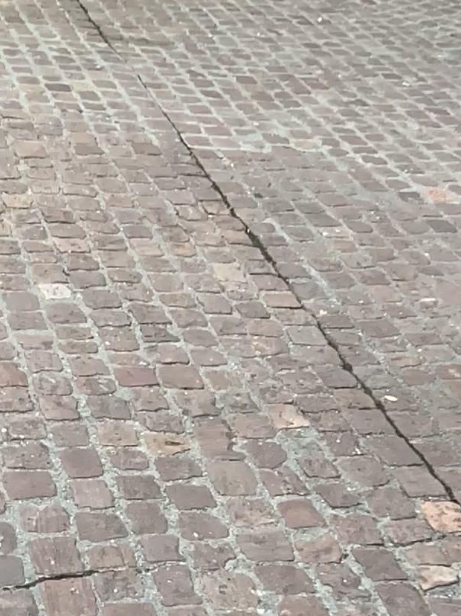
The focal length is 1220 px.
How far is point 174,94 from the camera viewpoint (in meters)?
4.76

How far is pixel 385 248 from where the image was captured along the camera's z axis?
12.3 ft

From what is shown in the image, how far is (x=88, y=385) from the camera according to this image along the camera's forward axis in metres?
2.77

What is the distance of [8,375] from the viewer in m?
2.75

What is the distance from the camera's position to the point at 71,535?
2.28 m

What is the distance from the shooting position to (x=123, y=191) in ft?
12.6

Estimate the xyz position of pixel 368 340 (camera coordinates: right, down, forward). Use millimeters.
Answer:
(362, 85, 3199)

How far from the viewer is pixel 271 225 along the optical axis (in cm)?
379

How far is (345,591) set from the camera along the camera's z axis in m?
2.27

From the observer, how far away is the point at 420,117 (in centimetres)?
491
